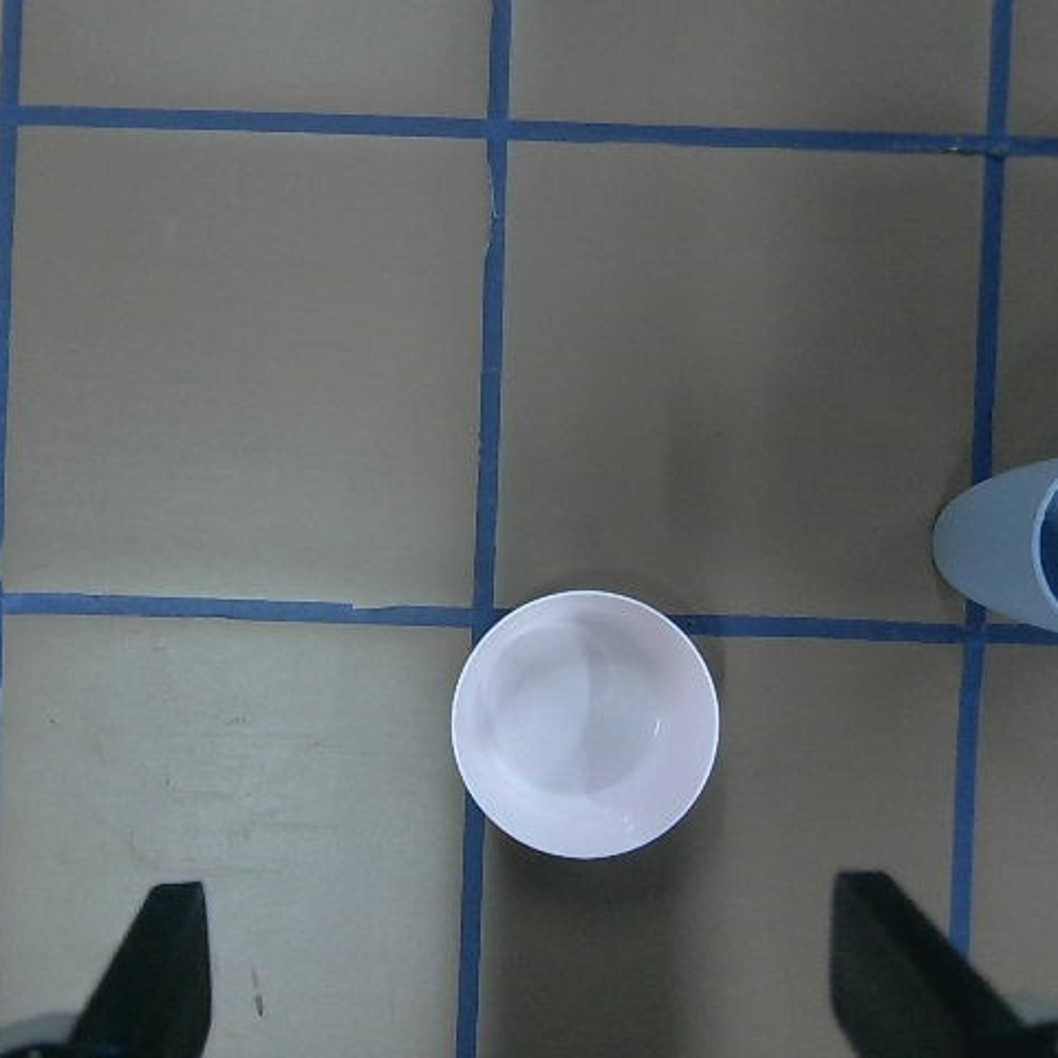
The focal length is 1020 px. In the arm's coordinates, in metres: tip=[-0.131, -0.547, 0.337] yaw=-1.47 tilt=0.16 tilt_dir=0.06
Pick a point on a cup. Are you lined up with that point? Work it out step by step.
Cup: at (1032, 541)
Spot straight below the gripper: (464, 688)
Offset right in the image: about 0.220 m
Offset up in the image: about 0.060 m
Image right, in the arm's axes = (cos(yaw), sin(yaw)) = (cos(-1.47), sin(-1.47)) = (0.101, -0.995)
Image up, in the arm's axes = (-sin(yaw), cos(yaw)) = (0.995, 0.101)
Move = offset right * image right + offset up * image up = 0.220 * (0.101, -0.995) + 0.060 * (0.995, 0.101) = (0.082, -0.213) m
Goal = tip + move = (-0.131, -0.547) + (0.082, -0.213) = (-0.049, -0.760) m
Distance to move = sqrt(0.082^2 + (-0.213)^2) = 0.228 m
Lined up (within 0.02 m)? 0.228 >= 0.02, so no
